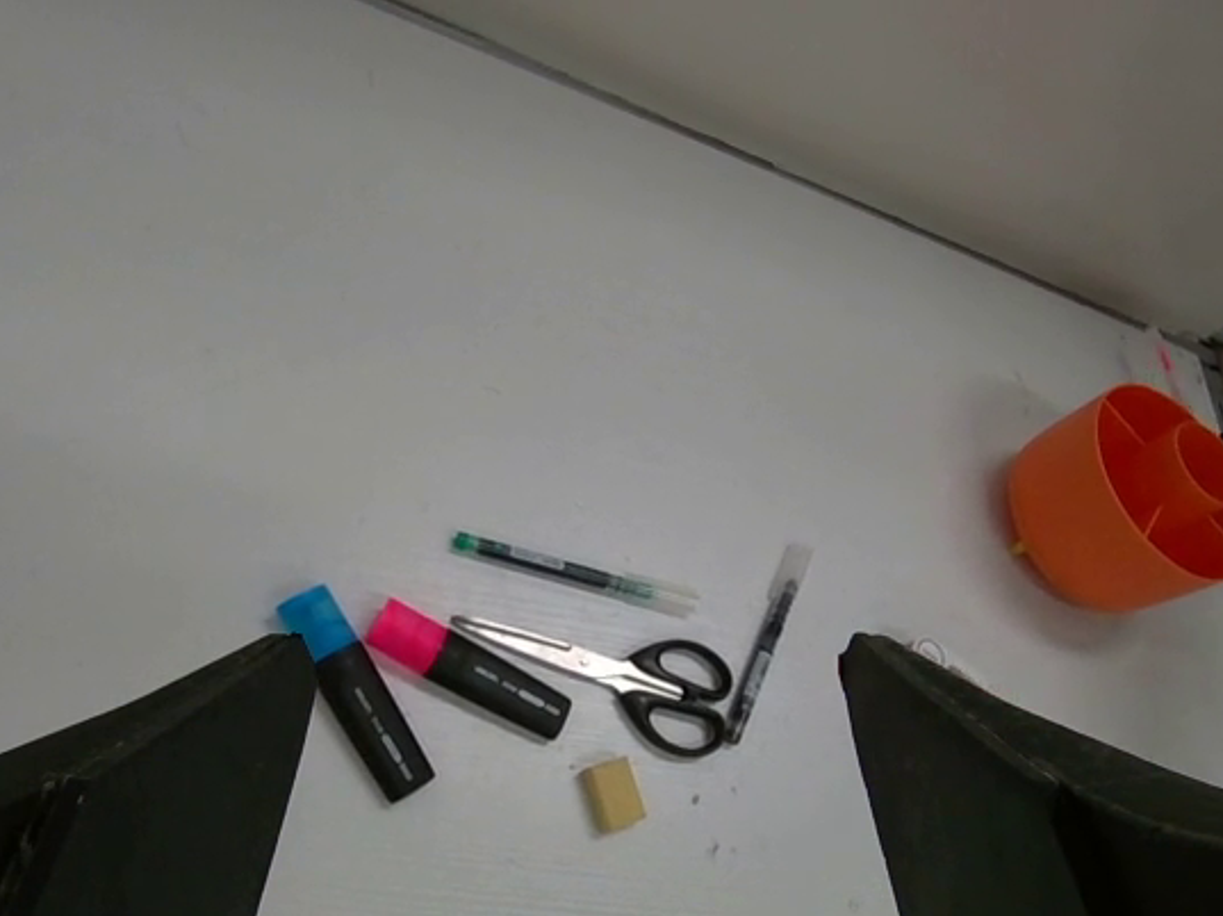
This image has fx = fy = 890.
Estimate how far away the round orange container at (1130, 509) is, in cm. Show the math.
Actual span ≈ 13.9 cm
Opposite edges: (1095, 399), (1162, 600)
Span in pixels = sqrt((1162 - 1095)^2 + (600 - 399)^2) = 212 px
Depth = focal length * actual span / span in pixels = 890 * 13.9 / 212 = 58.4 cm
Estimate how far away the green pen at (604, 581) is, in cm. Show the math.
Actual span ≈ 14.0 cm
Opposite edges: (451, 544), (694, 604)
Span in pixels = sqrt((694 - 451)^2 + (604 - 544)^2) = 250 px
Depth = focal length * actual span / span in pixels = 890 * 14.0 / 250 = 49.8 cm
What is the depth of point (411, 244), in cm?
52.3
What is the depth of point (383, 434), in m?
0.470
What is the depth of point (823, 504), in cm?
58.2
